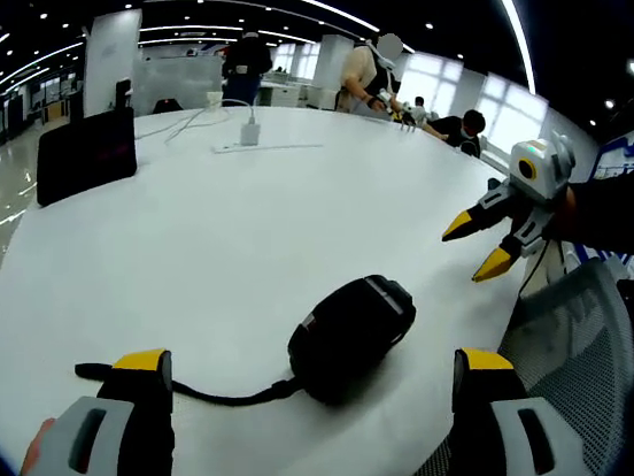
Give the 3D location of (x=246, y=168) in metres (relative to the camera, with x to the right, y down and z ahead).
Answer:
(-0.134, -0.131, 0.435)

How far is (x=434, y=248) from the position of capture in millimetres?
346

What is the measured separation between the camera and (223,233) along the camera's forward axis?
0.907 feet

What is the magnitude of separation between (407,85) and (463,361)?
21.862ft

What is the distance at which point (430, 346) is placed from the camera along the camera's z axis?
0.671ft

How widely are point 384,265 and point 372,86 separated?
153.6 centimetres

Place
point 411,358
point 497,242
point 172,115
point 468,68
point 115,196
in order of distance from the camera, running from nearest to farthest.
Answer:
1. point 411,358
2. point 115,196
3. point 497,242
4. point 172,115
5. point 468,68

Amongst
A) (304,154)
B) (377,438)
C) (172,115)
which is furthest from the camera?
(172,115)

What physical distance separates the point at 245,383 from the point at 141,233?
0.218 m

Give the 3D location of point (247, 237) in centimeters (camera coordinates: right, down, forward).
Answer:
(-8.2, -0.1, 28.1)

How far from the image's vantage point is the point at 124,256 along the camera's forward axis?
21.0cm

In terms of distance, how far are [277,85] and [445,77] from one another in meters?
3.914

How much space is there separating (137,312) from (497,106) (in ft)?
18.333

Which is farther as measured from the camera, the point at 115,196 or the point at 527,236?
the point at 115,196

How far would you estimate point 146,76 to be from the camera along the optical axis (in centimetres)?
71.8

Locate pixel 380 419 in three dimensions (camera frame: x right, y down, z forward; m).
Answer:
(0.048, 0.137, 0.143)

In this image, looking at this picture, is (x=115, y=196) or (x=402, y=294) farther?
(x=115, y=196)

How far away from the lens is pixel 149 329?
0.526ft

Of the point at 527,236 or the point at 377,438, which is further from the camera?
the point at 527,236

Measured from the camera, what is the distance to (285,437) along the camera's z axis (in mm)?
123

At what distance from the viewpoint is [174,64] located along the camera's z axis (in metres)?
0.773

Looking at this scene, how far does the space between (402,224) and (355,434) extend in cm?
31.8

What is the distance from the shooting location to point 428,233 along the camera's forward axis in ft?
1.238
